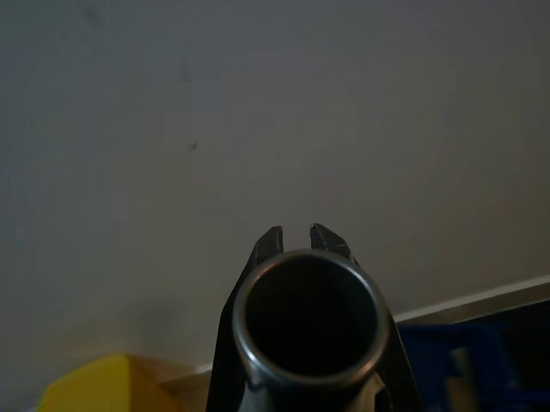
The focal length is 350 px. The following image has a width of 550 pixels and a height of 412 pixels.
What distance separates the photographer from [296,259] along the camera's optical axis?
6.5 centimetres

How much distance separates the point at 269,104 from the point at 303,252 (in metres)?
0.353

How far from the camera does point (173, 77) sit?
0.359m

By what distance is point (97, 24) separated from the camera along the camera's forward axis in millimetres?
314

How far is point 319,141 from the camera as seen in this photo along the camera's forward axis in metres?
0.436

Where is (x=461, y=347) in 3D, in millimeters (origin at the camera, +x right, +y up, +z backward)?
(431, -328, -788)

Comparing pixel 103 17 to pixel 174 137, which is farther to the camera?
pixel 174 137

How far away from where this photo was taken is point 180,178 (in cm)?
44.7

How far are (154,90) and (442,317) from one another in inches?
31.61

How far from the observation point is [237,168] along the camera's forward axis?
0.449 m

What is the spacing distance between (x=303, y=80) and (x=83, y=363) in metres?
0.808

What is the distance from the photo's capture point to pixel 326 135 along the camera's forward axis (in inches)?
16.98

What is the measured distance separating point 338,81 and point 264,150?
0.394 ft

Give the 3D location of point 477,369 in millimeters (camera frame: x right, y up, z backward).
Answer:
(461, -374, -776)

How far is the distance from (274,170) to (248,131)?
6.8 cm

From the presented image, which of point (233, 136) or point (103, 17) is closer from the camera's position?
point (103, 17)

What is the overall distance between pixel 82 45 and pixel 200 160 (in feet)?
0.558

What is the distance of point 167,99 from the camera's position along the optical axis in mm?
375

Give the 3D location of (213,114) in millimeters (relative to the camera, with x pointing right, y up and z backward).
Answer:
(-72, 105, -394)

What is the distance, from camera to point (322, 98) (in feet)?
1.302
